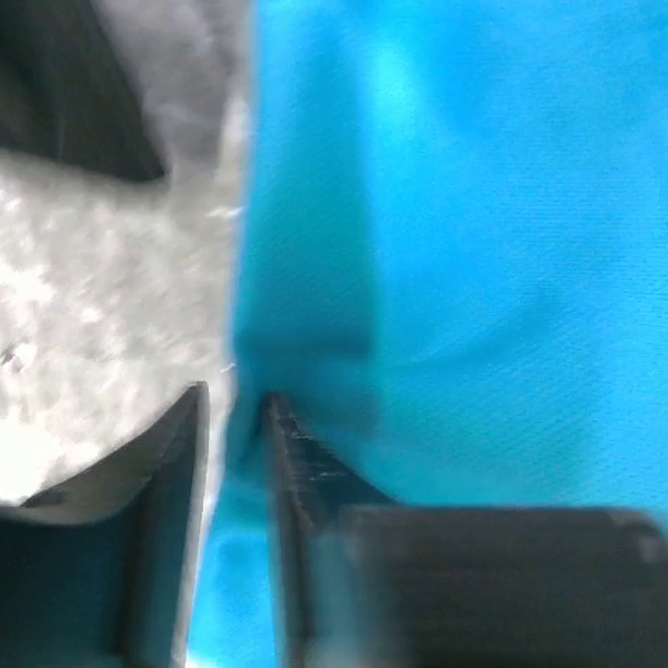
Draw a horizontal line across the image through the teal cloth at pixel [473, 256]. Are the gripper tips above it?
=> nope
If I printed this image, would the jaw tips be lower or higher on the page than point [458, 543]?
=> higher
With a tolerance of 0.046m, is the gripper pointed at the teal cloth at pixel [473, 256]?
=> nope
